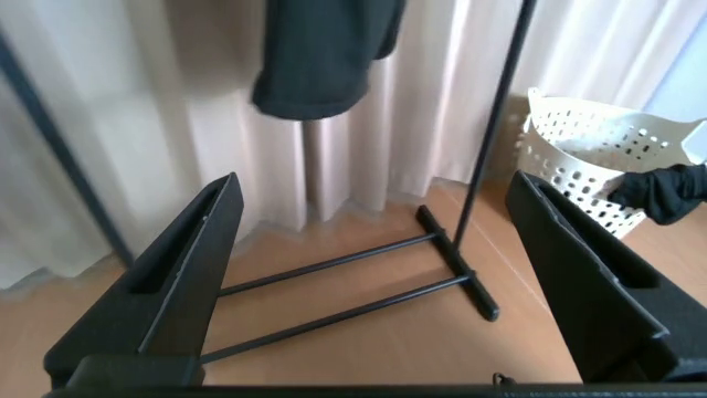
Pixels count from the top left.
Operator: How far away from the viewer does the spot at (261, 314) sit? Round it.
Robot: It's roughly 37 inches from the lens.
Operator: How far back from the lens is the spot at (405, 80)? Round it.
Robot: The camera is 39 inches from the spot at (405, 80).
Operator: Please give distance of the spot at (603, 45) from the spot at (115, 265). Round it.
Robot: ~64 inches
Operator: is the camera less than 20 inches away from the spot at (115, 265)
Robot: No
Operator: Quick check: how far is the spot at (261, 314) from the spot at (665, 51)? Round it.
Robot: Just about 63 inches.
Operator: depth of the spot at (423, 336)
Round it.
Robot: Estimated at 35 inches.
Operator: Report the depth value at the spot at (603, 45). Round it.
Robot: About 44 inches from the camera.
